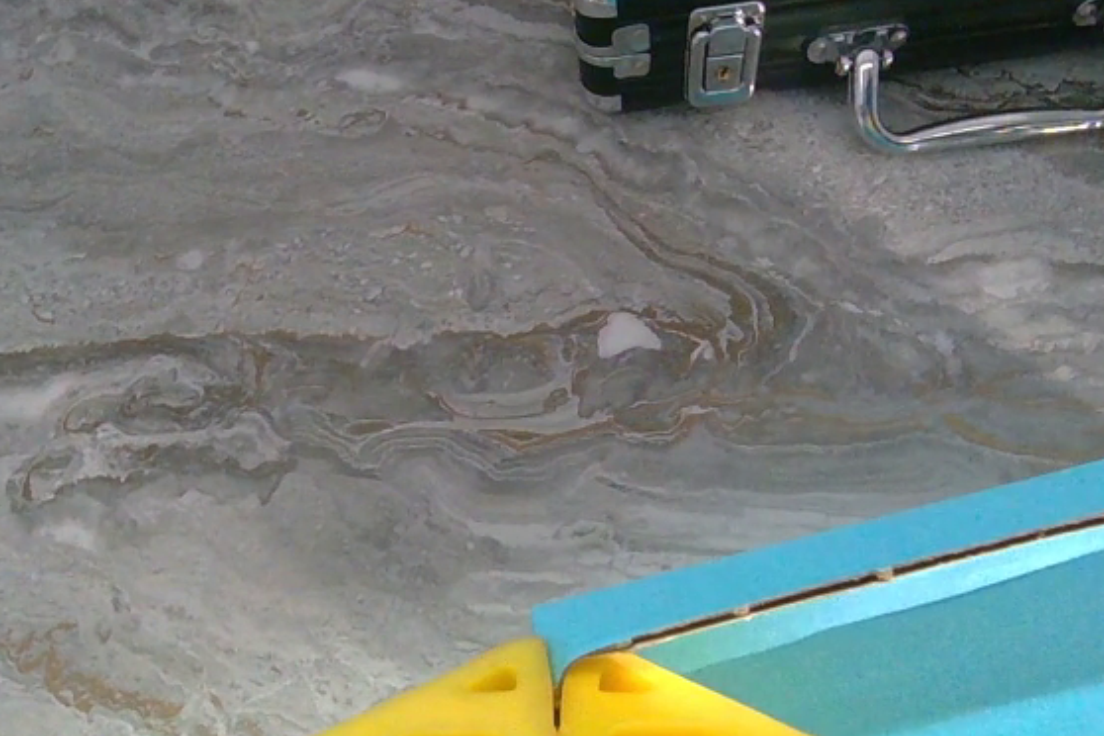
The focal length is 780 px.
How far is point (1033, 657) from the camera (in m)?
0.130
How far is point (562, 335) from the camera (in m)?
0.275
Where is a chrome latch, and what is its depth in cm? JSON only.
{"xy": [723, 32], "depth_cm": 27.1}
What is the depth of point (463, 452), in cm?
26.0
